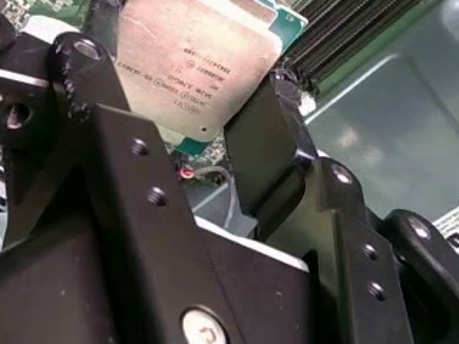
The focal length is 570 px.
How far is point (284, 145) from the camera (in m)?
0.133
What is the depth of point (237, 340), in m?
0.065
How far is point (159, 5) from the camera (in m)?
0.144
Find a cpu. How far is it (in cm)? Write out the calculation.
Pixel: (190, 70)
Edges: (120, 8), (254, 91)
Span in the image = sqrt((254 - 120)**2 + (91 - 8)**2) = 158 px
Physical span ~ 4.3 cm
Depth = focal length * physical span / span in the image = 570 * 4.3 / 158 = 15.5 cm
